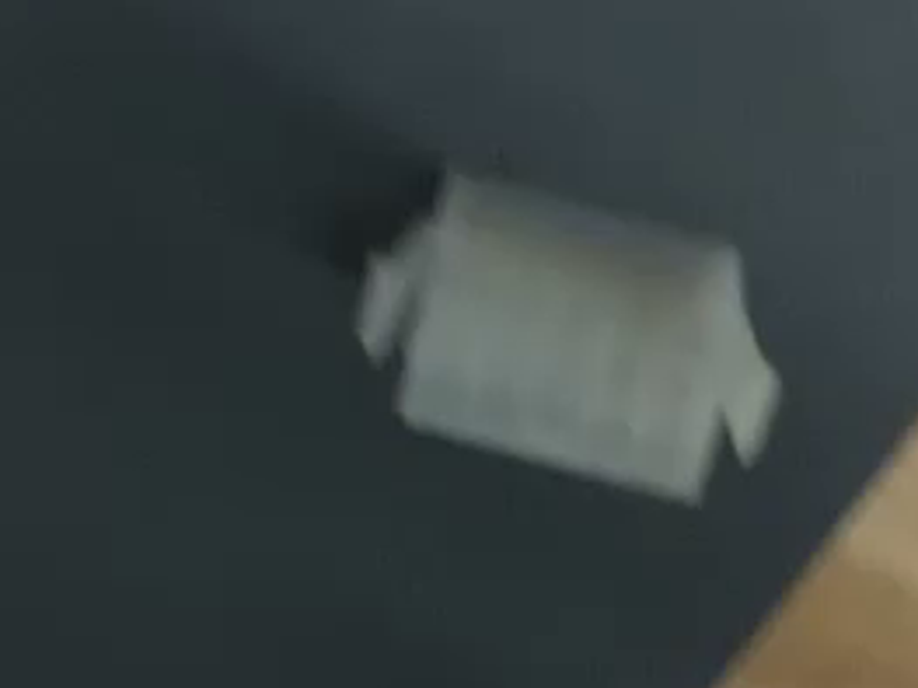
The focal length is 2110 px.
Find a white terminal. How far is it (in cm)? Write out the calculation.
Location: (567, 333)
Opposite edges: (365, 281), (779, 394)
Size in pixels = √((779 − 365)² + (394 − 281)²) = 429 px
True size ≈ 3.4 cm
Depth = focal length × true size / size in pixels = 2110 × 3.4 / 429 = 16.7 cm
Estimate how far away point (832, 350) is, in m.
0.181
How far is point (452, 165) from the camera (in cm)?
17.5
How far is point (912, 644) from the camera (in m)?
0.193
